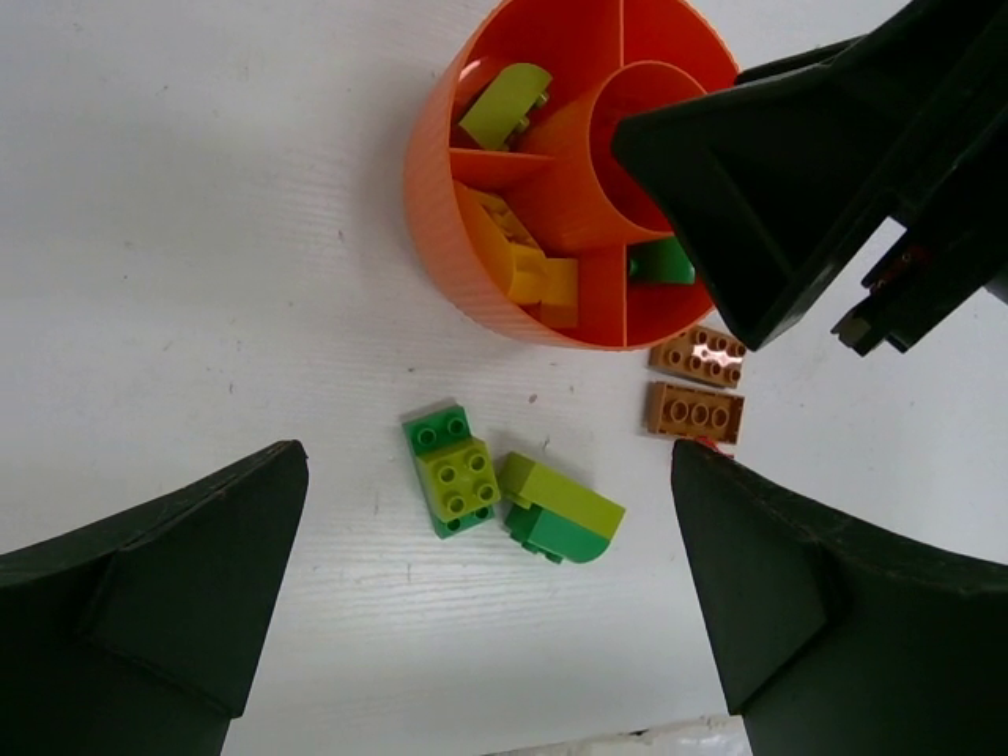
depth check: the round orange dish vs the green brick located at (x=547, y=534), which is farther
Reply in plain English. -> Ranking the round orange dish and the green brick located at (x=547, y=534) by depth, the farther comes out as the green brick.
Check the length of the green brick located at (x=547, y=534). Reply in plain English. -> The longest visible dimension of the green brick located at (x=547, y=534) is 5.2 centimeters.
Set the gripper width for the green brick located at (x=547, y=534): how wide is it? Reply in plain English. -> A gripper closing on the green brick located at (x=547, y=534) needs an opening of about 2.2 centimeters.
